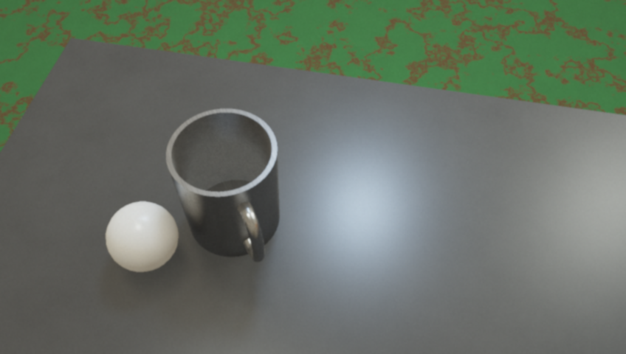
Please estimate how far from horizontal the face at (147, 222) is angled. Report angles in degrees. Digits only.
22
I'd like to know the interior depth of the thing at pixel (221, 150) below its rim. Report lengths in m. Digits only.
0.092
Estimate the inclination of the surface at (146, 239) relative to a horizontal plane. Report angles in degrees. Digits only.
39
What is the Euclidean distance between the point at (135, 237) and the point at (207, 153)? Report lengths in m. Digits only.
0.094
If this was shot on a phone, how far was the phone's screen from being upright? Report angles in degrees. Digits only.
55
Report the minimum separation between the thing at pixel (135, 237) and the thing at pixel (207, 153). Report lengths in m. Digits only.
0.010
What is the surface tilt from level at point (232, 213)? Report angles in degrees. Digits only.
89
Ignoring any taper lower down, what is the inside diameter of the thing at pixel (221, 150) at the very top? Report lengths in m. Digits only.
0.076
